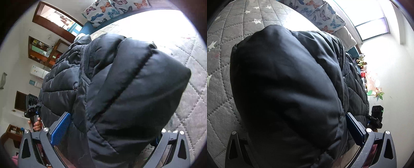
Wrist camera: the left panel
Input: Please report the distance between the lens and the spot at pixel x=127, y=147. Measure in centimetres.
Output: 4.6 cm.
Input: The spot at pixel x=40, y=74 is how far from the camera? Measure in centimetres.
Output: 263.5 cm.
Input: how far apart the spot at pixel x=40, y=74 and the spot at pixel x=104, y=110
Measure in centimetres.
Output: 380.1 cm.
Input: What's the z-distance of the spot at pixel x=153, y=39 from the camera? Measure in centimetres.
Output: 11.4 cm.
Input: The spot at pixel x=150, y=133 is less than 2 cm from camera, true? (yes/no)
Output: No.
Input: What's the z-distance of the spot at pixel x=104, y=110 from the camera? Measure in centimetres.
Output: 6.2 cm.
